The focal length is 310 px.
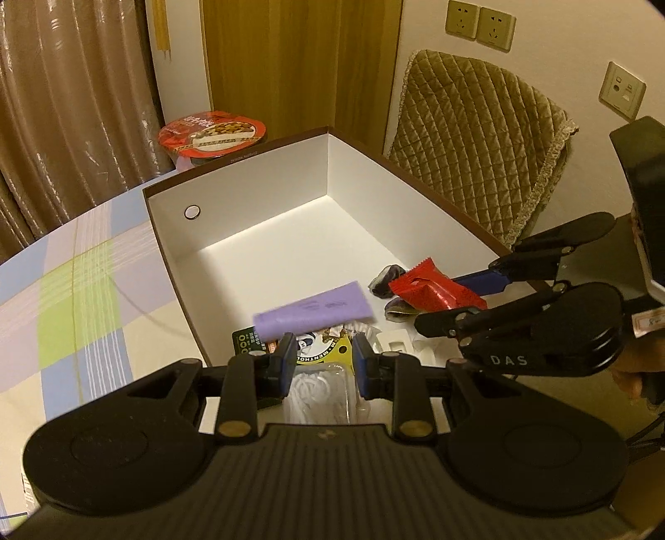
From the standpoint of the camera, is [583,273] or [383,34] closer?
[583,273]

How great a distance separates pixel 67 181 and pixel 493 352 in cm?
157.9

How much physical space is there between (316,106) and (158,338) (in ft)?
1.965

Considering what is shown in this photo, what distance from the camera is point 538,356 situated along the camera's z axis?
0.104 metres

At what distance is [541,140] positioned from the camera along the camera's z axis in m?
0.430

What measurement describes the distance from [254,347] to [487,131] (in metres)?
0.591

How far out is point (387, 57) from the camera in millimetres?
667

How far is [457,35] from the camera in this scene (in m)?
0.512

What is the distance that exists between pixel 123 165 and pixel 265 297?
1.273 m

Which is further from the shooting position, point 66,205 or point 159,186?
point 66,205

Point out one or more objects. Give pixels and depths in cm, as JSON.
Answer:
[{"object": "red snack packet", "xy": [432, 291], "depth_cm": 20.9}, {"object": "checked tablecloth", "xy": [83, 270], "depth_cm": 35.2}, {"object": "box", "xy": [258, 195], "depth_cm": 38.1}, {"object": "purple tube", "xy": [316, 312], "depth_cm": 29.6}, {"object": "red-lidded instant noodle bowl", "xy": [212, 135], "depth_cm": 40.7}, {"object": "quilted cover", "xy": [478, 146], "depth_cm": 56.7}]

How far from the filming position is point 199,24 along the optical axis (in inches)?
15.46

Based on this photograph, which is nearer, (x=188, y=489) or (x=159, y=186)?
(x=188, y=489)

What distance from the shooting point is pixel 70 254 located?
0.371m

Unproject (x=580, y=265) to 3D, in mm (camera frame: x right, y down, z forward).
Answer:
(140, 0, 129)

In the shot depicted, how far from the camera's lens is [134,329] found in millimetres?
304

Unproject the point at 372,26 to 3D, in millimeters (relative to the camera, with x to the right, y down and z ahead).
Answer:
(110, -573, 577)

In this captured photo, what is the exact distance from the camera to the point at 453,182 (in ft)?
2.150
